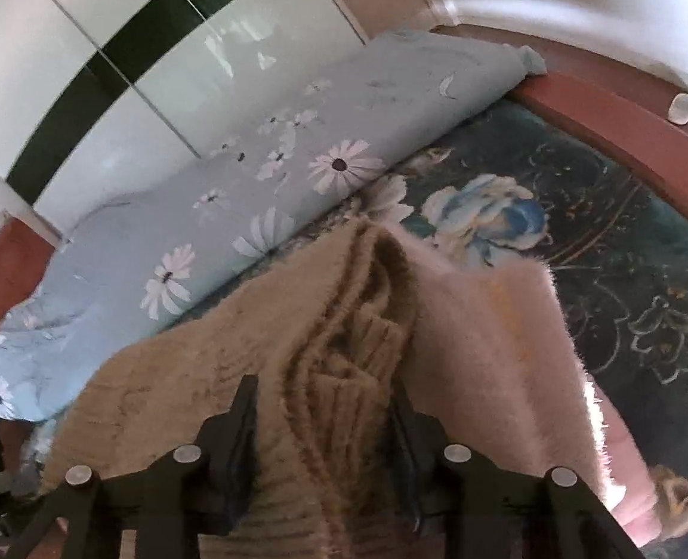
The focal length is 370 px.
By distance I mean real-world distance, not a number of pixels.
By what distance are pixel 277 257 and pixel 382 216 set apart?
20.9cm

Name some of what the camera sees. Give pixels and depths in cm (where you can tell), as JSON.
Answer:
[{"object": "light blue daisy-print quilt", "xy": [262, 179], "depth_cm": 79.7}, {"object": "pale pink fuzzy garment", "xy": [500, 358], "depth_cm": 11.6}, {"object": "dark floral blanket", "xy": [650, 287]}]

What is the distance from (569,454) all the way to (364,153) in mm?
566

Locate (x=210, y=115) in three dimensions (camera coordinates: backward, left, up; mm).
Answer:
(-1590, 640, 812)

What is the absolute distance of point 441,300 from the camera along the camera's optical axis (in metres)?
0.131

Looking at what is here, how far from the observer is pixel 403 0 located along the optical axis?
2451 millimetres

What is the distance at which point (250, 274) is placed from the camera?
663 mm

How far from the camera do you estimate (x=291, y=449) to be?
0.269 feet

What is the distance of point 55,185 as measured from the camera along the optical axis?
157.5cm

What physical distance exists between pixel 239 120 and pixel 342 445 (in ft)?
5.989

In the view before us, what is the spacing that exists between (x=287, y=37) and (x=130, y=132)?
35.86 inches

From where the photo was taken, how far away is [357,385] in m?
0.099

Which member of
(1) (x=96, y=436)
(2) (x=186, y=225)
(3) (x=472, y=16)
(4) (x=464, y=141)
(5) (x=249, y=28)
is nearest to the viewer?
(1) (x=96, y=436)

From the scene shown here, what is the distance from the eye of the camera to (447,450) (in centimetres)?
7.9

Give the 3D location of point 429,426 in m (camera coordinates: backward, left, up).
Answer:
(-0.090, -0.023, -0.039)

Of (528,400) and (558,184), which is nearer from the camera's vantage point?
(528,400)

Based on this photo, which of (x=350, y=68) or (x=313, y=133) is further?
(x=350, y=68)

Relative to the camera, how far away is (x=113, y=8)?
43.62 inches
